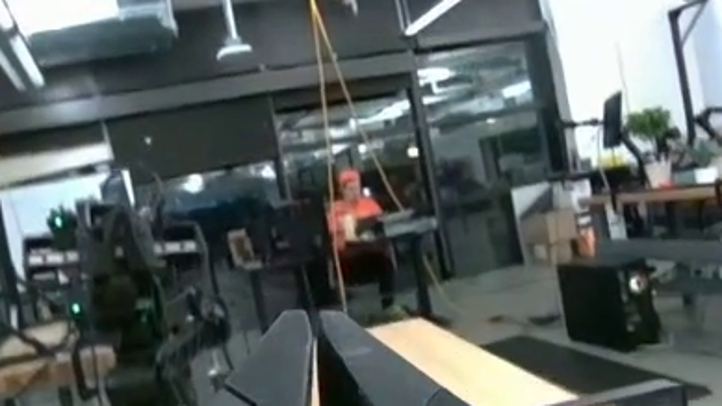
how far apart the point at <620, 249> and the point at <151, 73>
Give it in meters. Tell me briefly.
About 3.59m.
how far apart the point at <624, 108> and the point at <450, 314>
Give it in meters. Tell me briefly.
About 1.94m.
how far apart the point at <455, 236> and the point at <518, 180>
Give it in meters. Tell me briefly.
About 0.77m.
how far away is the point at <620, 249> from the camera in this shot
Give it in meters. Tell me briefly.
About 4.01m from the camera.
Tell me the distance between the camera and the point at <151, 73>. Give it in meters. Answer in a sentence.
I'd say 4.70m.
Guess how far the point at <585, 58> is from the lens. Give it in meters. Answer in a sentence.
It's about 5.37m away.
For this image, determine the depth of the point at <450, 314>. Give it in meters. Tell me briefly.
4.99m.
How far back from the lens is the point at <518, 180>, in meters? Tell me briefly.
5.73m, roughly.
